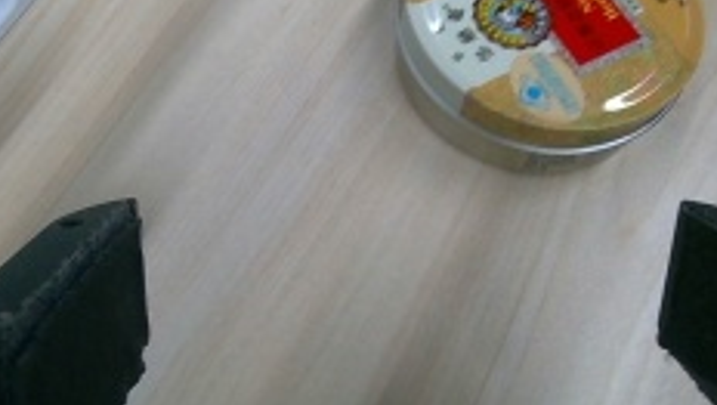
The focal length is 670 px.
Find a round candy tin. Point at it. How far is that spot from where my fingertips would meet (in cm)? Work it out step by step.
Where the fingertips would meet: pixel (403, 239), depth ≈ 11.4 cm
Round candy tin: pixel (551, 1), depth ≈ 15.5 cm
Forward = object depth - fingertip depth = 15.5 - 11.4 = 4.1 cm
Right of the fingertips ≈ 3.8 cm
Down from the fingertips ≈ -5.2 cm
Distance = sqrt(forward^2 + right^2 + down^2) = sqrt(4.1^2 + 3.8^2 + (-5.2)^2) = 7.6 cm
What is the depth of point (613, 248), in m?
0.159
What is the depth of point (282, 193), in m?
0.161
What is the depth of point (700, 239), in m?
0.088
